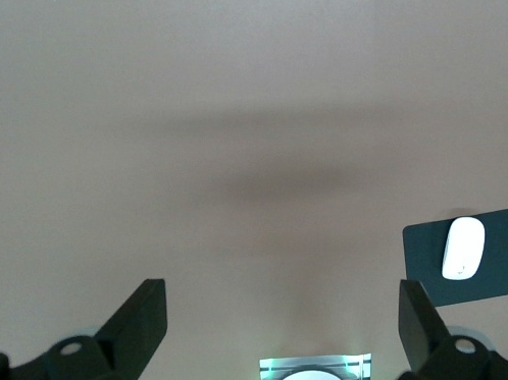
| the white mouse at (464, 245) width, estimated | 6.0 cm |
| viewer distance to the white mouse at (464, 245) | 62.1 cm |
